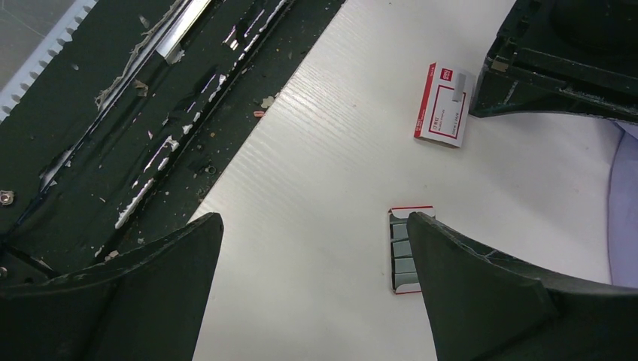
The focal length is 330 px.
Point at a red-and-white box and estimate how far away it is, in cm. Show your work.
Location: (442, 120)
Edges: (437, 142), (454, 67)
Size in the image = sqrt((454 - 437)^2 + (142 - 67)^2) = 77 px
True size: about 6.8 cm
Distance from the camera = focal length * true size / size in the image = 330 * 6.8 / 77 = 29.1 cm
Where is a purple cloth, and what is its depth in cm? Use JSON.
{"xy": [623, 183], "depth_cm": 30.3}
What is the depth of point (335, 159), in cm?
27.9
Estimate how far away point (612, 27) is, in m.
0.165
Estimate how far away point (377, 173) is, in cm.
28.4
